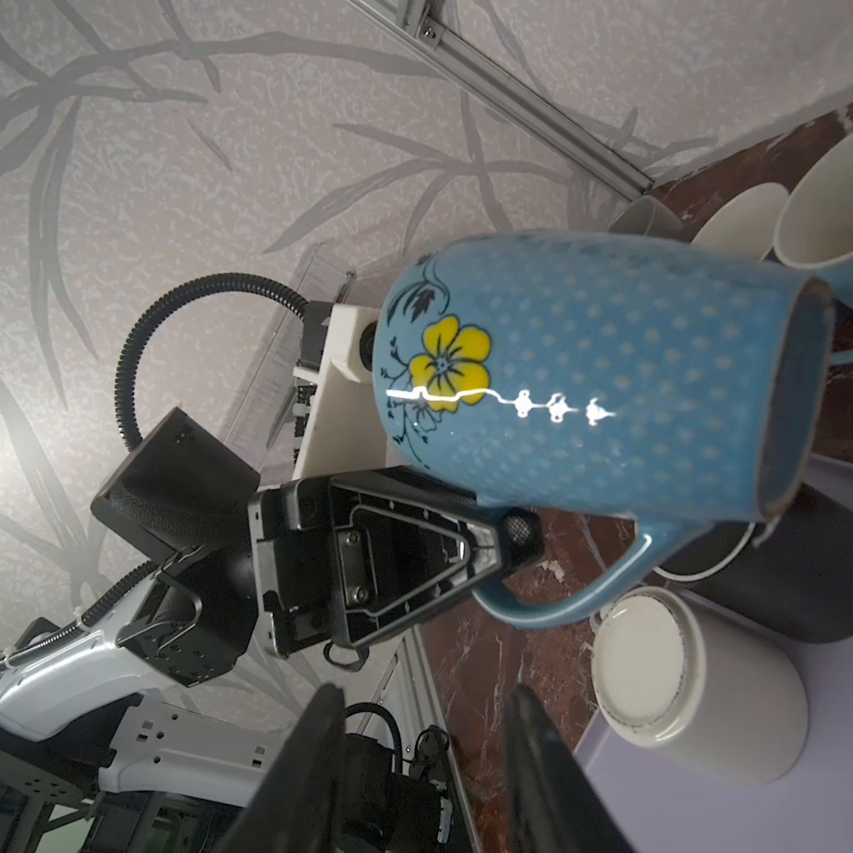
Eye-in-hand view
If I stand where the camera is, which way do I move my hand to go from the flower-painted blue mug @ (598, 374) to the black mug @ (801, 573), left or right?
right
Taking x as the pixel column, increasing rightward, which object would argmin over x return: the flower-painted blue mug @ (598, 374) or the black mug @ (801, 573)?
the flower-painted blue mug
